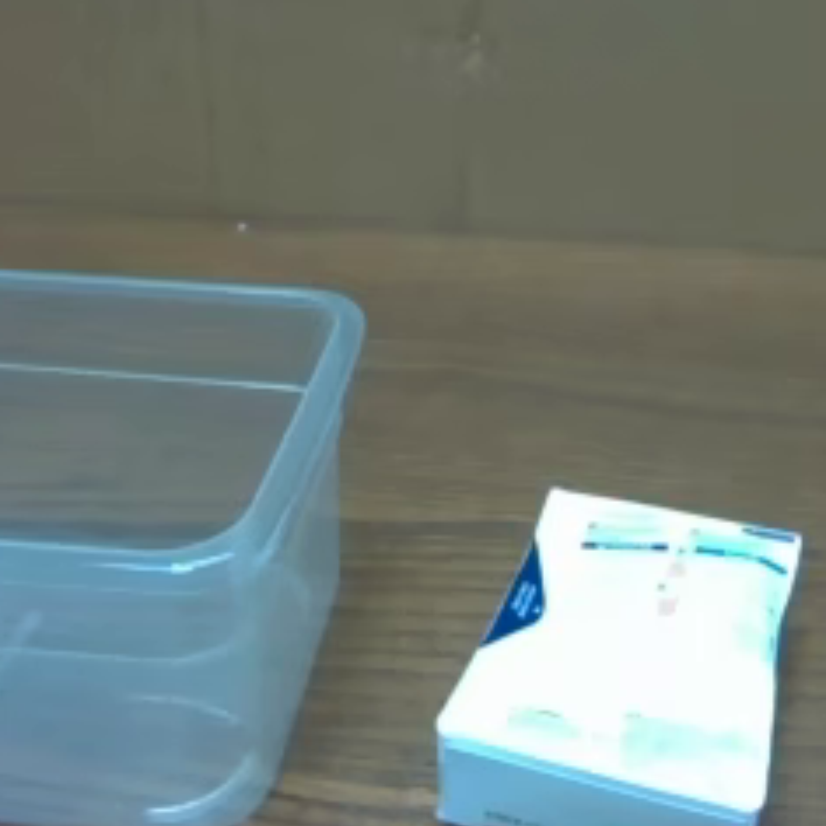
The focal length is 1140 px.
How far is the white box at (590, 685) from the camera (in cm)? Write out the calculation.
True size ≈ 7.8 cm
Endpoints: (471, 663), (773, 719)
Size in pixels = √((773 − 471)² + (719 − 663)²) = 307 px
Distance = focal length × true size ÷ size in pixels = 1140 × 7.8 ÷ 307 = 29.0 cm
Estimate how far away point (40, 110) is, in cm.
66.4
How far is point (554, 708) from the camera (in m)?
0.286
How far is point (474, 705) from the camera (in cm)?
28.5
